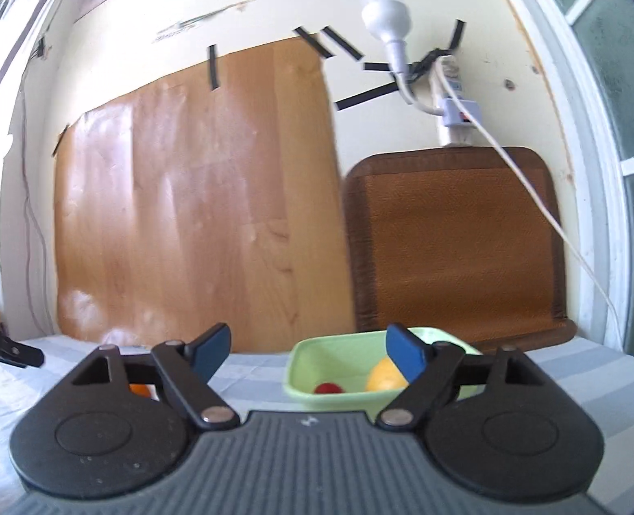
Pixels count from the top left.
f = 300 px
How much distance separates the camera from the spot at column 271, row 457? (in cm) 4.4 centimetres
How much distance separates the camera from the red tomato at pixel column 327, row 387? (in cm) 25.0 centimetres
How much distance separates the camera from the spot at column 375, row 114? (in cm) 45.7 centimetres
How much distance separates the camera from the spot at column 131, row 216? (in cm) 54.0 centimetres
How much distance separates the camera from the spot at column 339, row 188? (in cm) 46.6 centimetres
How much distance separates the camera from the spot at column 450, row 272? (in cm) 42.8 centimetres
